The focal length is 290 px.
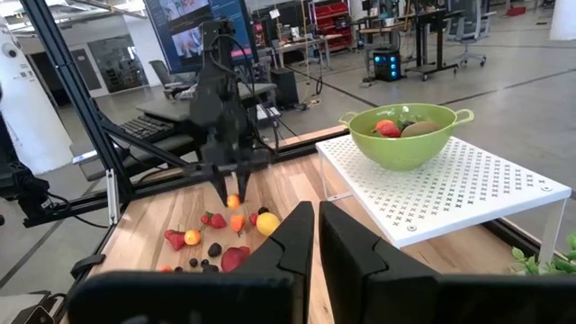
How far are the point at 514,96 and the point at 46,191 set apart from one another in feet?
12.663

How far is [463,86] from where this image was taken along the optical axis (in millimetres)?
3588

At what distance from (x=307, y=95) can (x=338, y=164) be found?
166.79 inches

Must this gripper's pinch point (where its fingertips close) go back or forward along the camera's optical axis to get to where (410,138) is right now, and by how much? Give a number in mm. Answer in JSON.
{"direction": "forward", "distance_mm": 259}

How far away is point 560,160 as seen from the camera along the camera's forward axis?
1944mm

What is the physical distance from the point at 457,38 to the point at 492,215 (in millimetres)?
4797

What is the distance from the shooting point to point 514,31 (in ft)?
17.352

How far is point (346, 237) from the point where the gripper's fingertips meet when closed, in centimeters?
3.3

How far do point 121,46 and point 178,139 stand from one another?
175.84 inches

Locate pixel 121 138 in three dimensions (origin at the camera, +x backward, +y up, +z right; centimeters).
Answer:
(-77.3, 6.7, -44.6)

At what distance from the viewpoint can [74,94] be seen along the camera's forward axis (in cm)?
68.9

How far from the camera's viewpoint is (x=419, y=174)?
0.424m

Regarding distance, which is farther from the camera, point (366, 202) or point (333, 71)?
point (333, 71)

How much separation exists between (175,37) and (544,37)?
6037 millimetres

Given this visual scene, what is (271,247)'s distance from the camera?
6.9 cm

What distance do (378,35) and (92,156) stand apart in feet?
17.105

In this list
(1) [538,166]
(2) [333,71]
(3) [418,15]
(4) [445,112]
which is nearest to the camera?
(4) [445,112]

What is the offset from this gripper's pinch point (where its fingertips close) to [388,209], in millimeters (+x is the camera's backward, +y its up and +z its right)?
(-260, -39, 114)

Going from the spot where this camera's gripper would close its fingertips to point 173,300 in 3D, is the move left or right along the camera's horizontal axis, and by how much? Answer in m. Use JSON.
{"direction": "left", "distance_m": 0.025}

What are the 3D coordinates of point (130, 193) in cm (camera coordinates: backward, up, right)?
(-83.3, -8.4, -45.2)

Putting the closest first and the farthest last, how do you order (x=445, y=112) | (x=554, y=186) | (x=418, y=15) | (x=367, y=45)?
1. (x=554, y=186)
2. (x=445, y=112)
3. (x=418, y=15)
4. (x=367, y=45)

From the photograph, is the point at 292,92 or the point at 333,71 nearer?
the point at 292,92

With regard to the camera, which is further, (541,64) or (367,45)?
(367,45)

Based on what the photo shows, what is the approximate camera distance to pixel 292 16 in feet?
16.112

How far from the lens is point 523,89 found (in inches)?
125.02

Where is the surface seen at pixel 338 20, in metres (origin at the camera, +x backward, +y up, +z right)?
(-5.374, 2.636, 0.910)

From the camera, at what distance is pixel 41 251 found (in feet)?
7.999
